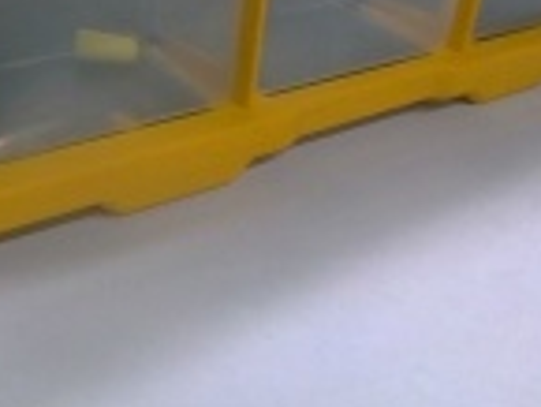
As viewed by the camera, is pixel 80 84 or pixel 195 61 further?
pixel 195 61

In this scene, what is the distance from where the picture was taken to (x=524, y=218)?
1.023 ft

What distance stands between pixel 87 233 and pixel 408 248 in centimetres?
10.9

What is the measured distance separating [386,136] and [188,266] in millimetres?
125

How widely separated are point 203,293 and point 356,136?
0.122 meters

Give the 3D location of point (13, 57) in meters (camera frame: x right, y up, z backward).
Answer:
(-0.077, 0.044, -0.233)

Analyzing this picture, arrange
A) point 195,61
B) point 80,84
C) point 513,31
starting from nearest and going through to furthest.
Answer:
point 80,84, point 195,61, point 513,31

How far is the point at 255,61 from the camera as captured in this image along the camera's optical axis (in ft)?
0.956

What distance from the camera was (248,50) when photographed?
0.289 metres

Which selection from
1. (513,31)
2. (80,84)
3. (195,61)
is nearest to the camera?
(80,84)

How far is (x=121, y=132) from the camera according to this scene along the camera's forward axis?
0.896 feet

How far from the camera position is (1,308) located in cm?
23.0

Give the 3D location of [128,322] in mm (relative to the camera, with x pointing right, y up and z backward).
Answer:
(-42, -35, -234)

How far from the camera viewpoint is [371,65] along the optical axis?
0.345m

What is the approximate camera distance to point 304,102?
0.314m

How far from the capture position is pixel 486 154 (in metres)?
0.348

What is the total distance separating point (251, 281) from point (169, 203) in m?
0.047

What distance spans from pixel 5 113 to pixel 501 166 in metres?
0.201

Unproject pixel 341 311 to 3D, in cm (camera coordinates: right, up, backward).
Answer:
(2.0, -3.2, -25.3)

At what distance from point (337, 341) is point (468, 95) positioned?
0.575 feet

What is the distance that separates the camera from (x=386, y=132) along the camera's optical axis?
352 millimetres

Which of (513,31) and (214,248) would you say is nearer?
(214,248)
